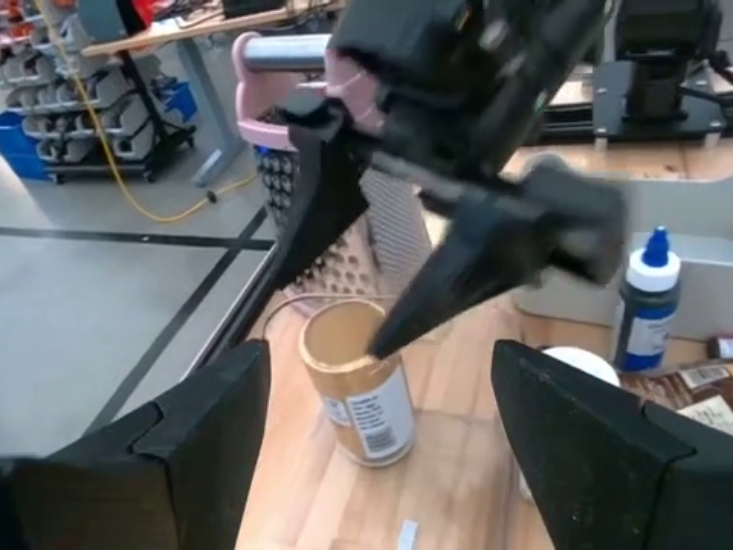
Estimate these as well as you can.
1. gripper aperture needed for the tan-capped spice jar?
2.1 inches or so.
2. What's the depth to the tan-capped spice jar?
Estimated at 11.1 inches.
